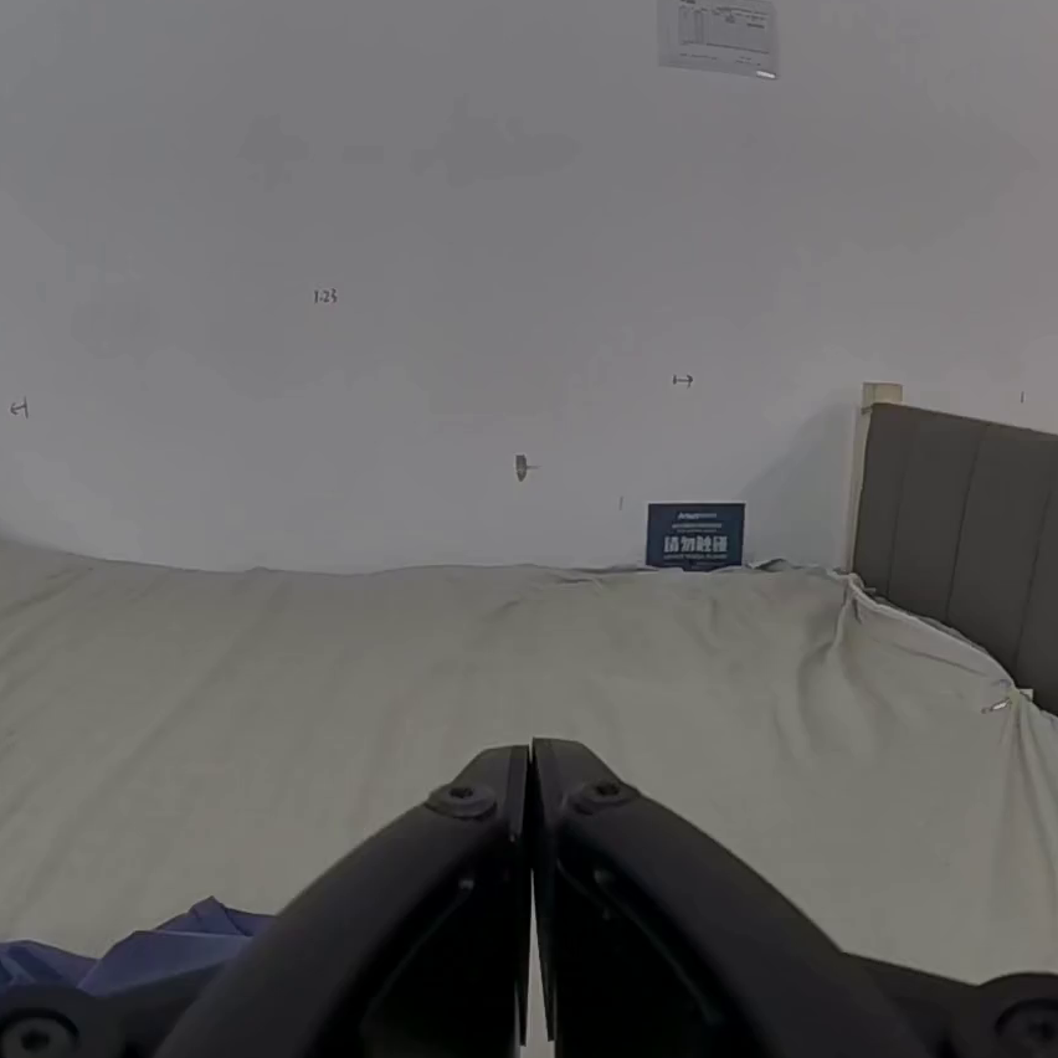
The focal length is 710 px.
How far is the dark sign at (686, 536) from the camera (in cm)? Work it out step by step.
Actual span ≈ 17.3 cm
Edge pixels: (648, 536), (743, 536)
Span in the image = 743 − 648 = 95 px
Distance from the camera = focal length × actual span ÷ span in the image = 710 × 17.3 ÷ 95 = 129.3 cm
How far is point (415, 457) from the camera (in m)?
1.178
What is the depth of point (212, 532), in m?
1.171
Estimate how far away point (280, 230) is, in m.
1.117
